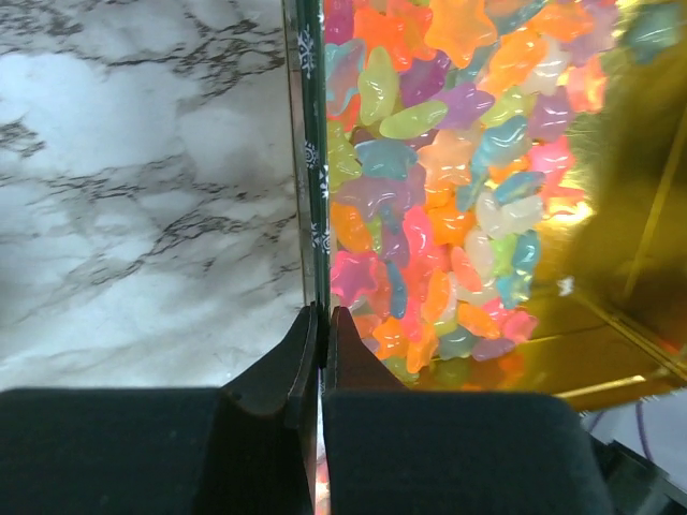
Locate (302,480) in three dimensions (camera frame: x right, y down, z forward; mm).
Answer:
(-7, 36, 69)

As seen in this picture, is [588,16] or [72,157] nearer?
[72,157]

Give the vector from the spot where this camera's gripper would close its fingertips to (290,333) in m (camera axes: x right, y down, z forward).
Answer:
(-0.009, 0.000, -0.035)

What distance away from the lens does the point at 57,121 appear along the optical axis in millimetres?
147

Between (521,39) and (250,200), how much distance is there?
5.35 inches

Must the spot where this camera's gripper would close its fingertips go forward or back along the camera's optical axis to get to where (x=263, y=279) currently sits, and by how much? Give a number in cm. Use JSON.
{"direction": "forward", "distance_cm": 7.1}

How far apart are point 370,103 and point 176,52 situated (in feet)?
0.253

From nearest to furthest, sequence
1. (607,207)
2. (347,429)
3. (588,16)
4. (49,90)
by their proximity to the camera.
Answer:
(347,429) → (49,90) → (588,16) → (607,207)

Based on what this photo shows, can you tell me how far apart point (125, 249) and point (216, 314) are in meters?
0.055

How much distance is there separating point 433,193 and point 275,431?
0.153 m

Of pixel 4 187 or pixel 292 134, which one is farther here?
pixel 292 134

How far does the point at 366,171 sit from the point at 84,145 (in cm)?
10.6

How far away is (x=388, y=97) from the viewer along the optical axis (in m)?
0.163

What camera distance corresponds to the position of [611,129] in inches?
8.42

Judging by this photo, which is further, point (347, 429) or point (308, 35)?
point (308, 35)

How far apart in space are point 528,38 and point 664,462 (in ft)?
2.670

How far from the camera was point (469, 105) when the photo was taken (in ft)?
0.576

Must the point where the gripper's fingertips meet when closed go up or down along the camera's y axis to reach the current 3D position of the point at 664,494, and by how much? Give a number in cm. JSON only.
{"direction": "down", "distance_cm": 21.7}

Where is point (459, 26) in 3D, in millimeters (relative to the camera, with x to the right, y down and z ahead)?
(44, -92, 161)

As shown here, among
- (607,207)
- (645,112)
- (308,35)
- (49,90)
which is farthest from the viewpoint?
(607,207)

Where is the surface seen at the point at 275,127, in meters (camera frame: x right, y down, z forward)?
(-0.033, -0.062, 0.193)

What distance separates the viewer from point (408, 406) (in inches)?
1.30

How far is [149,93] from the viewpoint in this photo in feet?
0.524

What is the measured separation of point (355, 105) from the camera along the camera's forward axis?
0.526ft

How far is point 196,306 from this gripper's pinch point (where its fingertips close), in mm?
85

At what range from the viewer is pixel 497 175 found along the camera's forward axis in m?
0.195

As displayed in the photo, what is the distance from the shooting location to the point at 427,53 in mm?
161
